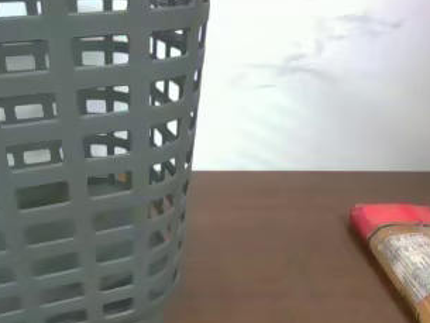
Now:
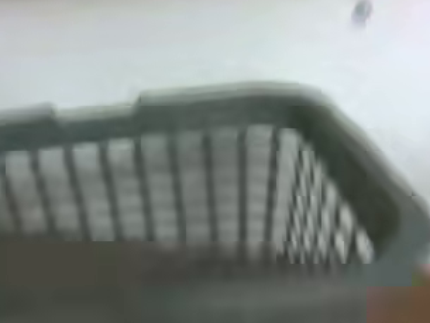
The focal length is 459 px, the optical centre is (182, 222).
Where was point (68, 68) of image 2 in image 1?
out of view
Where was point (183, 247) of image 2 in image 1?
hidden
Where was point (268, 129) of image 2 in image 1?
out of view
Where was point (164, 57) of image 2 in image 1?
out of view
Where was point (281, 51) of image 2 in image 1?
out of view
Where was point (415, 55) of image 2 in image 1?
out of view
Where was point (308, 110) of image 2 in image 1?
out of view
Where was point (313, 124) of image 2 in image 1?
out of view
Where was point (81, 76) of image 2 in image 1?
out of view
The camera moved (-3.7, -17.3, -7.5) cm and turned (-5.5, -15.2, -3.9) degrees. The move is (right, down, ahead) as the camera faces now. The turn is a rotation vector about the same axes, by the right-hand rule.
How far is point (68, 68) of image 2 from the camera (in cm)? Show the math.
Same point in image 1: out of view, so can't triangulate
Estimated depth ≈ 61.5 cm
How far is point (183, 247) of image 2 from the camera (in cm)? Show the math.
Same point in image 1: hidden, so can't triangulate
Estimated depth ≈ 54.3 cm
